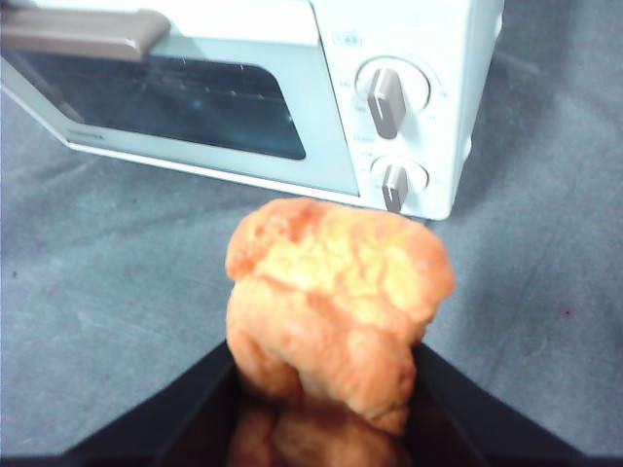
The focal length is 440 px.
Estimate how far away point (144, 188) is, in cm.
42.5
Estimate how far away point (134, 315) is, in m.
0.362
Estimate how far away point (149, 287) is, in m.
0.372
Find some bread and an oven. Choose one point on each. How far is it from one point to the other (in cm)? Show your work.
Bread: pixel (336, 293), depth ≈ 9.0 cm
Oven: pixel (293, 127), depth ≈ 28.2 cm
Difference in the image plane ≈ 8.2 cm
Depth difference = 28.2 − 9.0 = 19.2 cm
Distance = √(difference in the image plane² + depth difference²) = √(8.2² + 19.2²) = 20.9 cm
